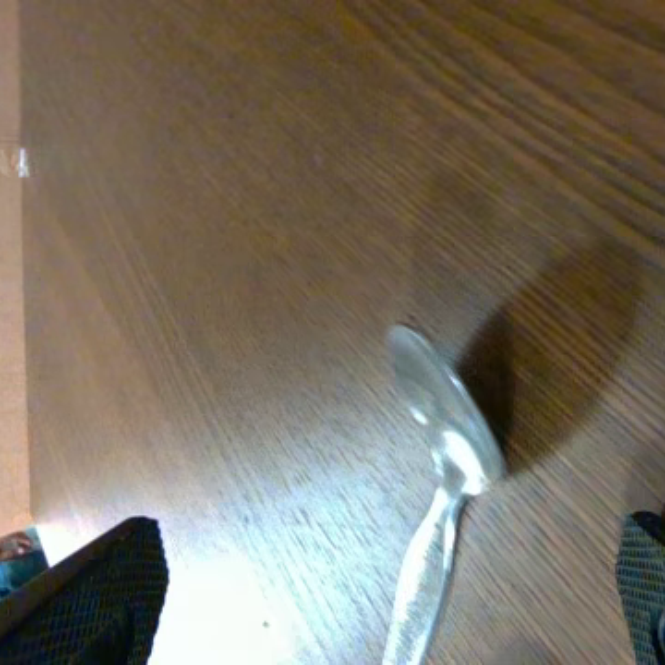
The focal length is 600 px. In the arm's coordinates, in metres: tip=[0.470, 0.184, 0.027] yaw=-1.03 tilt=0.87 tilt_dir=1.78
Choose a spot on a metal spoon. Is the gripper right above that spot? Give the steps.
Metal spoon: pixel (466, 455)
Where the gripper would land: (518, 485)
Gap right in the picture ~ -0.010 m
Gap up in the picture ~ 0.004 m
Picture right, in the arm's axes = (cos(yaw), sin(yaw)) = (cos(-1.03), sin(-1.03)) = (0.515, -0.857)
Picture up, in the arm's axes = (-sin(yaw), cos(yaw)) = (0.857, 0.515)
Move = gap right * picture right + gap up * picture up = -0.010 * (0.515, -0.857) + 0.004 * (0.857, 0.515) = (-0.002, 0.011) m
Target = tip + move = (0.470, 0.184) + (-0.002, 0.011) = (0.468, 0.195) m
Length of the move = sqrt((-0.002)**2 + 0.011**2) = 0.011 m
Lined up (within 0.02 m)? 0.011 < 0.02, so yes
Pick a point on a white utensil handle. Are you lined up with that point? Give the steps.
White utensil handle: pixel (425, 571)
Where the gripper would land: (518, 485)
Gap right in the picture ~ -0.024 m
Gap up in the picture ~ -0.031 m
Picture right, in the arm's axes = (cos(yaw), sin(yaw)) = (cos(-1.03), sin(-1.03)) = (0.515, -0.857)
Picture up, in the arm's axes = (-sin(yaw), cos(yaw)) = (0.857, 0.515)
Move = gap right * picture right + gap up * picture up = -0.024 * (0.515, -0.857) + (-0.031) * (0.857, 0.515) = (-0.039, 0.005) m
Target = tip + move = (0.470, 0.184) + (-0.039, 0.005) = (0.431, 0.189) m
Length of the move = sqrt((-0.039)**2 + 0.005**2) = 0.039 m
Lined up (within 0.02 m)? 0.039 >= 0.02, so no
